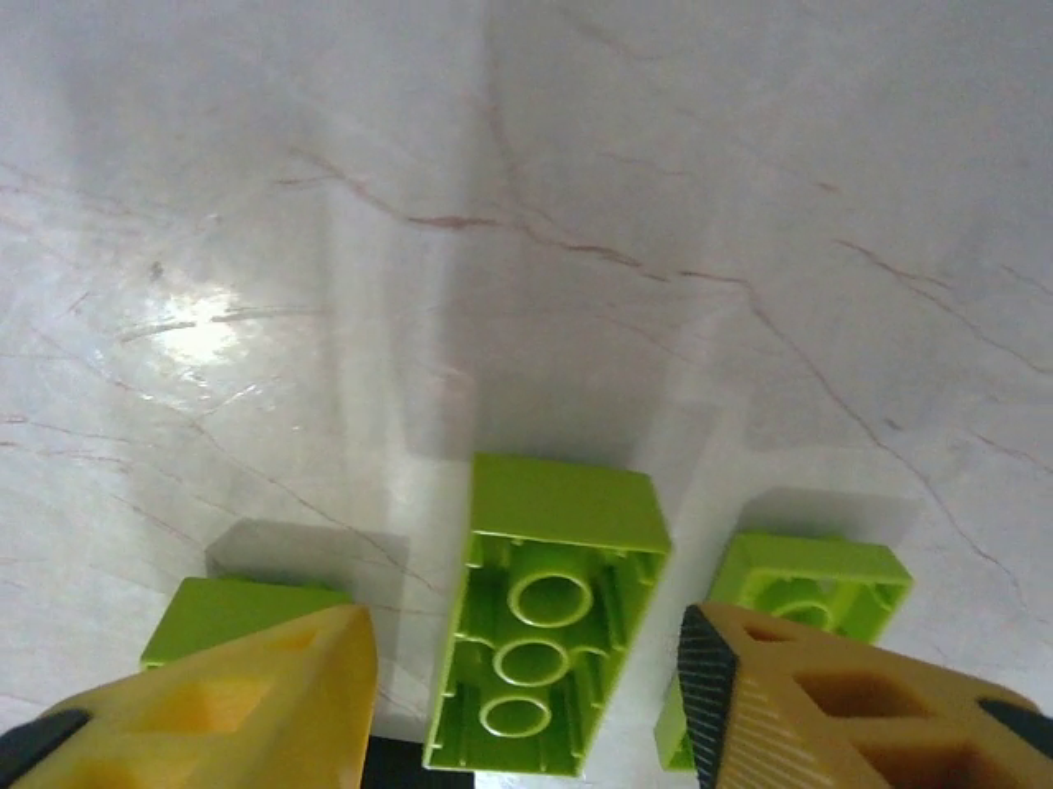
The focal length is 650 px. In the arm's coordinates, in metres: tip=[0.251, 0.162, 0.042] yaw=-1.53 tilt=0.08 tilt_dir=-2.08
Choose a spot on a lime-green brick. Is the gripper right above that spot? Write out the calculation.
Lime-green brick: at (568, 541)
Going straight down, the gripper lands at: (523, 580)
Offset right in the picture ~ 0.006 m
Offset up in the picture ~ 0.011 m
Picture right, in the arm's axes = (cos(yaw), sin(yaw)) = (cos(-1.53), sin(-1.53)) = (0.041, -0.999)
Picture up, in the arm's axes = (-sin(yaw), cos(yaw)) = (0.999, 0.041)
Move = offset right * picture right + offset up * picture up = 0.006 * (0.041, -0.999) + 0.011 * (0.999, 0.041) = (0.011, -0.006) m
Target = tip + move = (0.251, 0.162) + (0.011, -0.006) = (0.262, 0.156) m
Distance to move = sqrt(0.011**2 + (-0.006)**2) = 0.013 m
Lined up (within 0.02 m)? 0.013 < 0.02, so yes
